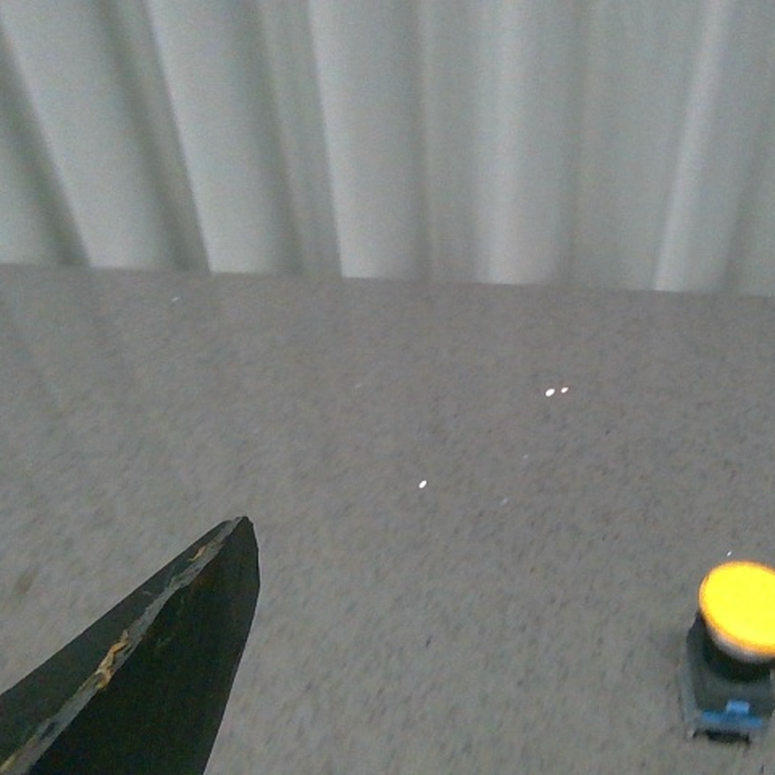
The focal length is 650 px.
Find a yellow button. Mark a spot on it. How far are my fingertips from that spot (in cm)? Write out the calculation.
Where the fingertips would meet: at (508, 533), depth ≈ 10.2 cm
Yellow button: at (745, 601), depth ≈ 23.9 cm
Forward = object depth - fingertip depth = 23.9 - 10.2 = 13.7 cm
Right of the fingertips ≈ 10.1 cm
Down from the fingertips ≈ 5.5 cm
Straight-line distance = sqrt(forward^2 + right^2 + down^2) = sqrt(13.7^2 + 10.1^2 + 5.5^2) = 17.9 cm
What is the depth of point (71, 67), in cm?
58.7
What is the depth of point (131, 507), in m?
0.392
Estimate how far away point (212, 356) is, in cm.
53.4
